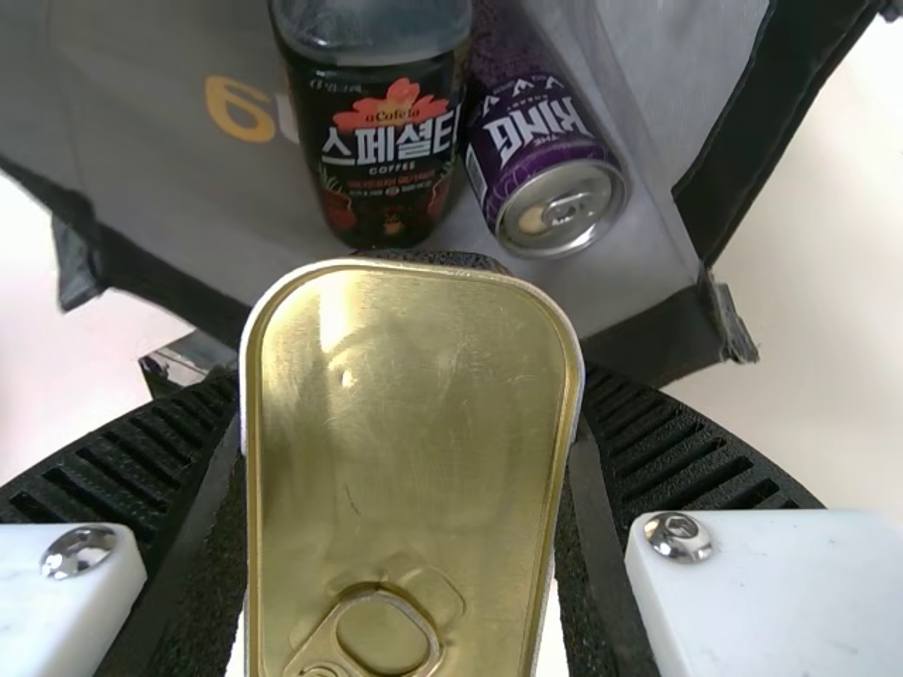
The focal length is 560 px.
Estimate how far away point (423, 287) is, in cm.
9.2
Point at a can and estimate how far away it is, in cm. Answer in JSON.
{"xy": [543, 162], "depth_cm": 20.3}
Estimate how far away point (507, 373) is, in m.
0.095
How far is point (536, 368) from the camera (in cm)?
9.4
